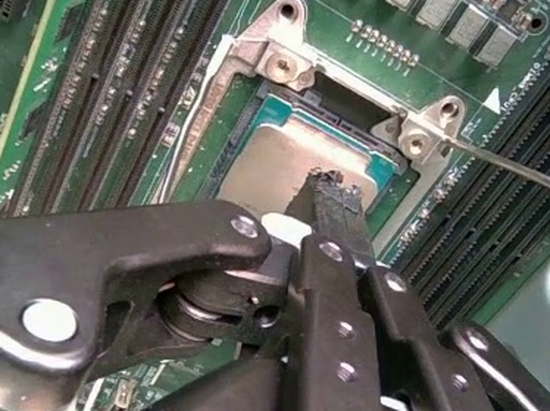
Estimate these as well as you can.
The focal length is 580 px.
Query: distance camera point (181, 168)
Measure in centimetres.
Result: Approximately 18.3 centimetres
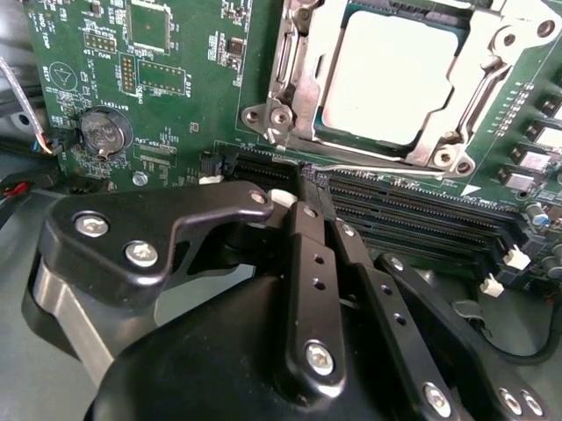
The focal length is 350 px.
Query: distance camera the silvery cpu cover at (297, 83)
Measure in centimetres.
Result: Approximately 13.2 centimetres
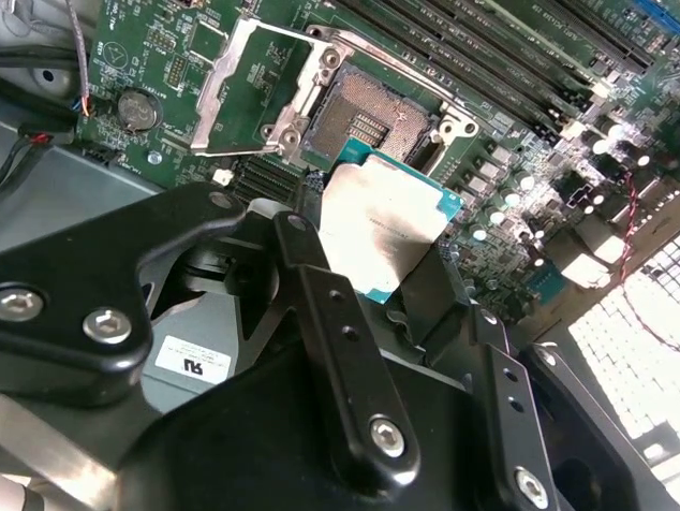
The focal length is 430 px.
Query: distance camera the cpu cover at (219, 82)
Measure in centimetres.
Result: Approximately 16.5 centimetres
